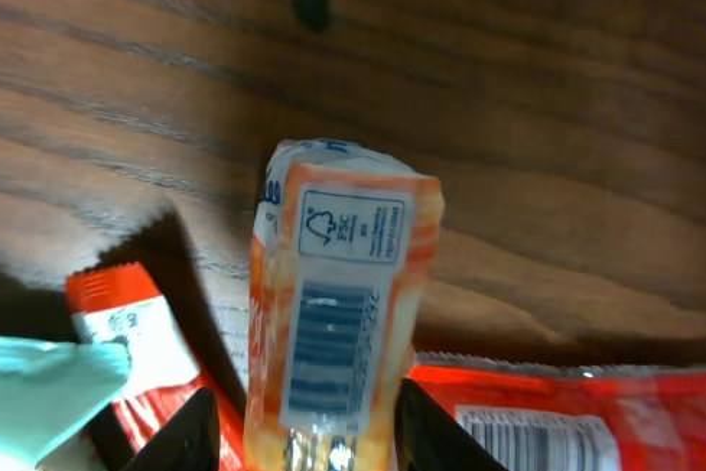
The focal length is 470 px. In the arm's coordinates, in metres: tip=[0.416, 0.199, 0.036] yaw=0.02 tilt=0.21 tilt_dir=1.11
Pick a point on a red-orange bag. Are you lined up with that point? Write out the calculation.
Red-orange bag: at (628, 438)
Going straight down, the gripper lands at: (295, 425)
Error right in the image ≈ 0.094 m
Error up in the image ≈ -0.023 m
Image right, in the arm's axes = (cos(yaw), sin(yaw)) = (cos(0.02), sin(0.02)) = (1.000, 0.020)
Image up, in the arm's axes = (-sin(yaw), cos(yaw)) = (-0.020, 1.000)
Move = error right · image right + error up · image up = 0.094 · (1.000, 0.020) + (-0.023) · (-0.020, 1.000) = (0.094, -0.021) m
Goal = tip + move = (0.416, 0.199) + (0.094, -0.021) = (0.510, 0.178) m
Length of the move = √(0.094² + (-0.021)²) = 0.096 m
Lined up (within 0.02 m)? 0.096 ≥ 0.02, so no
